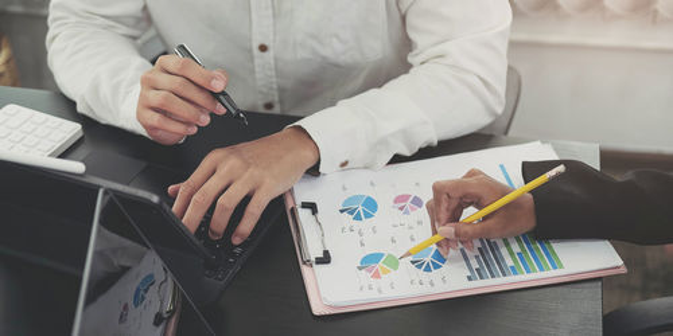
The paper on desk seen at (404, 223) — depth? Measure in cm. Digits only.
89.2

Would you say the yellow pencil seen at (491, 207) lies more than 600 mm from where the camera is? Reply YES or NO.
YES

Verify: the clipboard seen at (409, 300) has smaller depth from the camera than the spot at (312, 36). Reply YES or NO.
YES

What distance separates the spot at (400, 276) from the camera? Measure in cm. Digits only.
84.3

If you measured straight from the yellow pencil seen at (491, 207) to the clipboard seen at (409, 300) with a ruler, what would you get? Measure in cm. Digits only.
11.6

